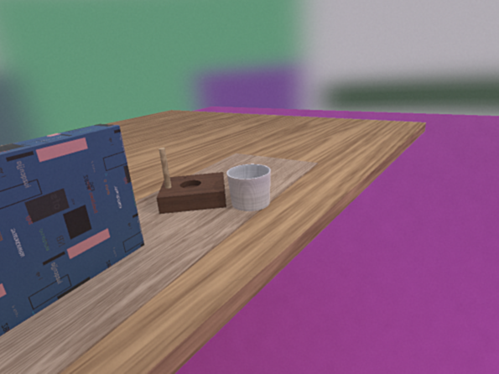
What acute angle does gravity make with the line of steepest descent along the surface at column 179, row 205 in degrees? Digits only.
0

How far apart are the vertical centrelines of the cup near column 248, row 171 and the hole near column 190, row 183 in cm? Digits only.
9.7

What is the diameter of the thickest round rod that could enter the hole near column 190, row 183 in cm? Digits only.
3.4

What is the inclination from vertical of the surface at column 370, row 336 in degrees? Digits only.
90

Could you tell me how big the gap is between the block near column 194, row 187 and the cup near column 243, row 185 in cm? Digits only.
0.7

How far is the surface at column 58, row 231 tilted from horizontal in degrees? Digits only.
90

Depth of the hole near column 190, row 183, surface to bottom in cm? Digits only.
1.0

